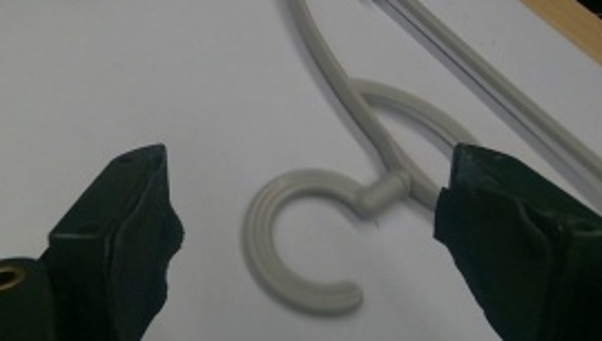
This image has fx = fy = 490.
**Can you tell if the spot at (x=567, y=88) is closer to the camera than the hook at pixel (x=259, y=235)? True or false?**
false

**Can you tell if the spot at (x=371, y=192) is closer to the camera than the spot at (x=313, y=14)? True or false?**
true

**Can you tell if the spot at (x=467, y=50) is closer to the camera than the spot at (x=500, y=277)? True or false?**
false

